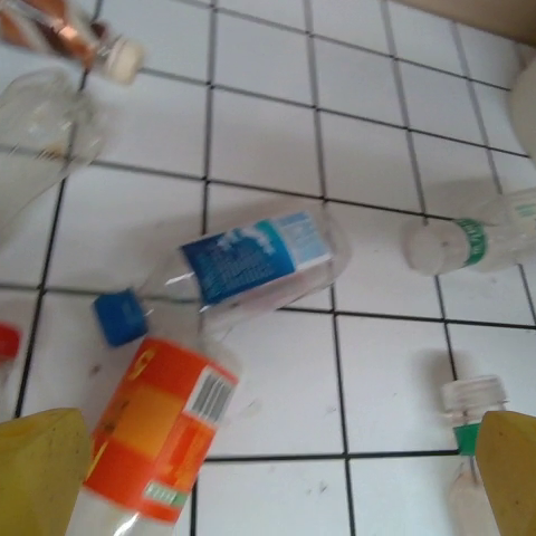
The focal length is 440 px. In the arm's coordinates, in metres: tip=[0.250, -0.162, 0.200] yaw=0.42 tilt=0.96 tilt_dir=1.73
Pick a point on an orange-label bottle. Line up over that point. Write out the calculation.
Orange-label bottle: pixel (161, 430)
Spot straight below the gripper: (181, 459)
Offset right in the picture: about -0.011 m
Offset up in the picture: about 0.012 m
Picture right, in the arm's axes = (cos(yaw), sin(yaw)) = (cos(0.42), sin(0.42)) = (0.913, 0.408)
Picture up, in the arm's axes = (-sin(yaw), cos(yaw)) = (-0.408, 0.913)
Move = offset right * picture right + offset up * picture up = -0.011 * (0.913, 0.408) + 0.012 * (-0.408, 0.913) = (-0.015, 0.006) m
Goal = tip + move = (0.250, -0.162) + (-0.015, 0.006) = (0.235, -0.156) m
Distance to move = sqrt((-0.015)^2 + 0.006^2) = 0.016 m
Lined up to begin with (within 0.02 m)? 0.016 < 0.02, so yes
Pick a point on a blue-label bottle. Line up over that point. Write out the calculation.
Blue-label bottle: pixel (245, 259)
Spot straight below the gripper: (181, 459)
Offset right in the picture: about 0.027 m
Offset up in the picture: about 0.109 m
Picture right, in the arm's axes = (cos(yaw), sin(yaw)) = (cos(0.42), sin(0.42)) = (0.913, 0.408)
Picture up, in the arm's axes = (-sin(yaw), cos(yaw)) = (-0.408, 0.913)
Move = offset right * picture right + offset up * picture up = 0.027 * (0.913, 0.408) + 0.109 * (-0.408, 0.913) = (-0.020, 0.111) m
Goal = tip + move = (0.250, -0.162) + (-0.020, 0.111) = (0.230, -0.051) m
Distance to move = sqrt((-0.020)^2 + 0.111^2) = 0.113 m
Lined up to begin with (within 0.02 m)? 0.113 >= 0.02, so no
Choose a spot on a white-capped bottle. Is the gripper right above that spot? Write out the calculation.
White-capped bottle: pixel (501, 229)
Spot straight below the gripper: (181, 459)
Offset right in the picture: about 0.238 m
Offset up in the picture: about 0.174 m
Picture right, in the arm's axes = (cos(yaw), sin(yaw)) = (cos(0.42), sin(0.42)) = (0.913, 0.408)
Picture up, in the arm's axes = (-sin(yaw), cos(yaw)) = (-0.408, 0.913)
Move = offset right * picture right + offset up * picture up = 0.238 * (0.913, 0.408) + 0.174 * (-0.408, 0.913) = (0.146, 0.256) m
Goal = tip + move = (0.250, -0.162) + (0.146, 0.256) = (0.396, 0.094) m
Distance to move = sqrt(0.146^2 + 0.256^2) = 0.295 m
Lined up (within 0.02 m)? 0.295 >= 0.02, so no
